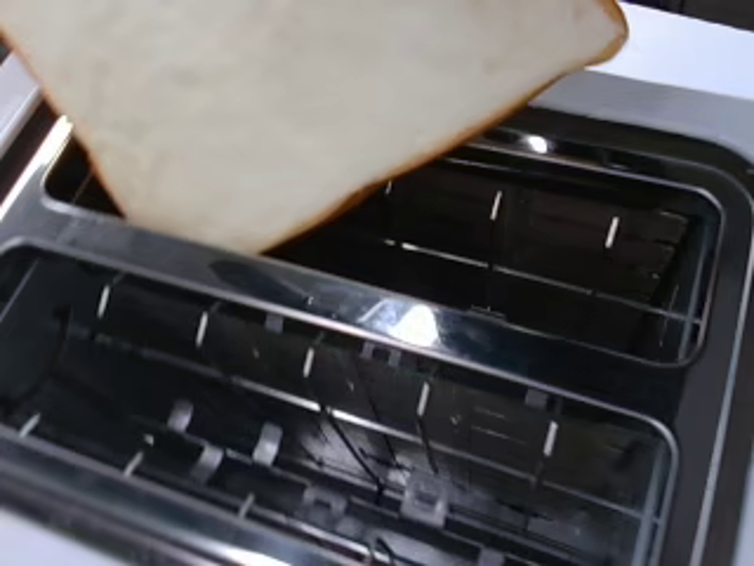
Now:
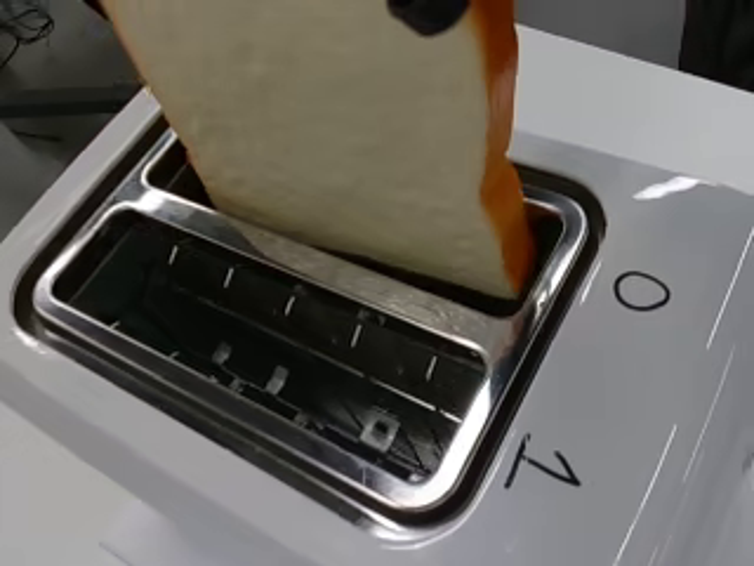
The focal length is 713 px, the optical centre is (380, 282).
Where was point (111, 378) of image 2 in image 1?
[48, 532]
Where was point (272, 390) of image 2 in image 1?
[262, 458]
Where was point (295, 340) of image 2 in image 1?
[301, 398]
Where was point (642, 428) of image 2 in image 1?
out of view
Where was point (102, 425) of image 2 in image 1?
out of view
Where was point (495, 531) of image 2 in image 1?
out of view
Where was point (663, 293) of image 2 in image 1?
out of view
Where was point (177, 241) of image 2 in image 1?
[108, 280]
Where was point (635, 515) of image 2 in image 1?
out of view
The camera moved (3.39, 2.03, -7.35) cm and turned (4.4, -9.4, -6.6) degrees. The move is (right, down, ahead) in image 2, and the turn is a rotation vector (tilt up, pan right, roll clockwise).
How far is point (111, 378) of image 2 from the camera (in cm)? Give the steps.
Match in image 1: (48, 532)
Lens distortion: small
Without the rotation = (48, 532) rotated by (-4.4, 9.4, 6.6) degrees = (146, 545)
Shift in y = 545 - 378 = 167 px
Pixels from centre = 545 - 282 = 263 px
Depth = (focal length * move down - pixels from centre * move ahead) / shift = (713 * 2.03 - 263 * (-7.35)) / 167 = (1447.39 - (-1933.05)) / 167 = 3380.44 / 167 = 20.2 cm
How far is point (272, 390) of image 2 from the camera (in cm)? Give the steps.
Match in image 1: (262, 458)
Lens distortion: small
Without the rotation = (262, 458) rotated by (-4.4, 9.4, 6.6) degrees = (356, 506)
Shift in y = 506 - 390 = 116 px
Pixels from centre = 506 - 282 = 224 px
Depth = (focal length * move down - pixels from centre * move ahead) / shift = (713 * 2.03 - 224 * (-7.35)) / 116 = (1447.39 - (-1646.4)) / 116 = 3093.79 / 116 = 26.7 cm
